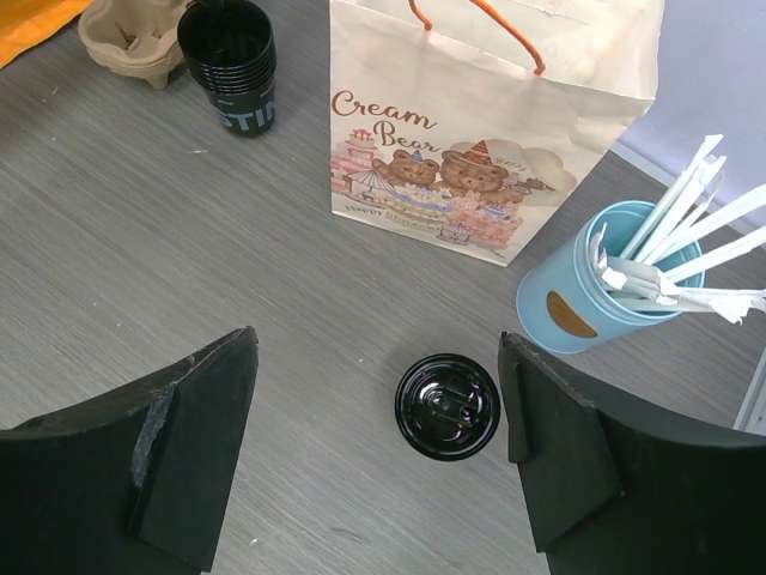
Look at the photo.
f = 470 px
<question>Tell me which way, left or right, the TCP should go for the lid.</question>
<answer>From what I can see, right.</answer>
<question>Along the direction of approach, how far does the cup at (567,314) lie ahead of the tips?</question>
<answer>0.17 metres in the pointing direction.</answer>
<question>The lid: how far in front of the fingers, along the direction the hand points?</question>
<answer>Still 0.11 metres.</answer>
